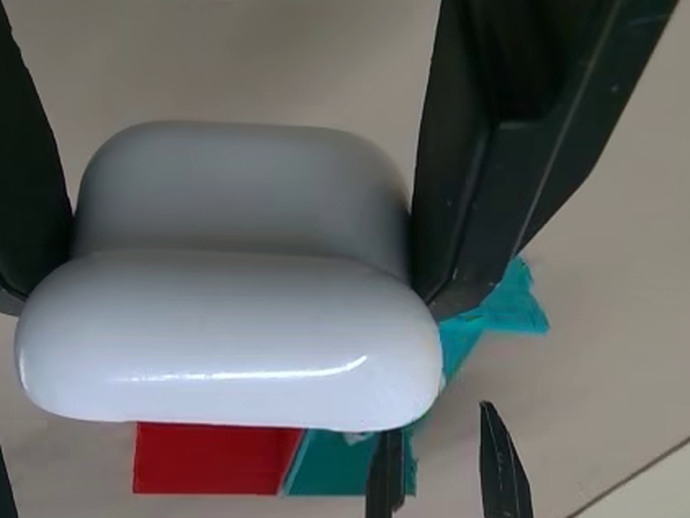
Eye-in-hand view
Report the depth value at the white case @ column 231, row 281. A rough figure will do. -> 7 centimeters
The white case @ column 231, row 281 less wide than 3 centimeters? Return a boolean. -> False
